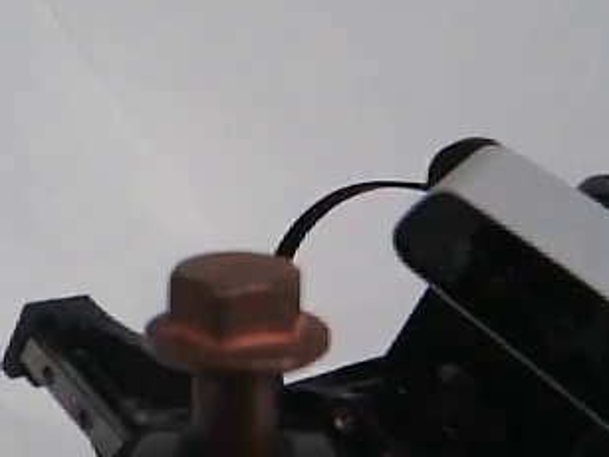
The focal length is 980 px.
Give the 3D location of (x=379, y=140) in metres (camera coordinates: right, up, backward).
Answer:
(0.055, 0.065, -0.728)

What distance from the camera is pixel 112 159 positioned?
727 millimetres

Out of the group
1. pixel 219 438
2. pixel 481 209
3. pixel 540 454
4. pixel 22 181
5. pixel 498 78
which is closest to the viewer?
pixel 219 438

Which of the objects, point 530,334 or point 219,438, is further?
point 530,334

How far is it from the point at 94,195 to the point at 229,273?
0.580 m

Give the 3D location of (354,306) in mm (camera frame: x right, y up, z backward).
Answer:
(38, -61, -767)

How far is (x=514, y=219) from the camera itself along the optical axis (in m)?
0.175

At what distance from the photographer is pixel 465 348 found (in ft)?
0.665

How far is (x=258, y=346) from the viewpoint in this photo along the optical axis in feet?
0.325

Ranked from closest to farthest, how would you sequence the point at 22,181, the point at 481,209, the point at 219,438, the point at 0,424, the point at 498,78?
the point at 219,438, the point at 481,209, the point at 0,424, the point at 22,181, the point at 498,78

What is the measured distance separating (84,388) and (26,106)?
49.9 cm

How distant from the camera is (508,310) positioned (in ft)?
0.586

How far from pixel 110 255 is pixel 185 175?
16.0cm

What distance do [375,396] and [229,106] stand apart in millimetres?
573

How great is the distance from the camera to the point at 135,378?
201mm

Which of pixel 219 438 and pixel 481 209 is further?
pixel 481 209

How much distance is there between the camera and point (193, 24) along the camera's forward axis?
0.740 m

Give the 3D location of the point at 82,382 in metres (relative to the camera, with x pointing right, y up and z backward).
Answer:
(-0.047, -0.033, -0.206)

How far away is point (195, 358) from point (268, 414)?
1.1 centimetres

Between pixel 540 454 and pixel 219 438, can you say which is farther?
pixel 540 454

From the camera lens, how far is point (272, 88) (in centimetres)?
73.7

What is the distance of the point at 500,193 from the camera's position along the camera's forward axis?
178 millimetres

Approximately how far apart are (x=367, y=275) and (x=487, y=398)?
55.7 centimetres
